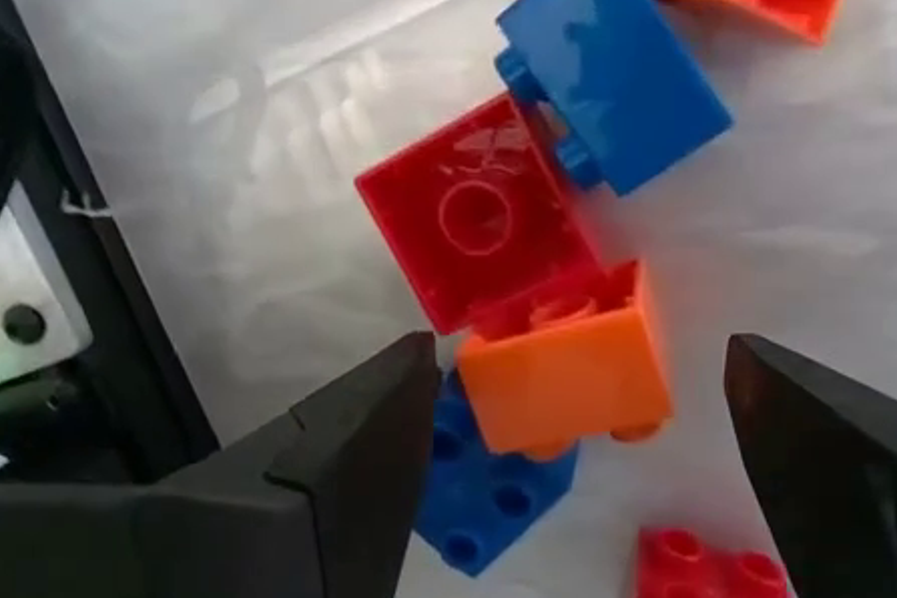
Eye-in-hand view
Am I right that the orange block located at (566, 380) is wider than 3.1 inches? Write 1 for yes and 0 for no.
0

Work out how far the small blue block located at (490, 490) is from the red block located at (468, 195). No need to be exact.
2 inches

Need depth of the orange block located at (566, 380) from the camera. No need to be exact.
4 inches

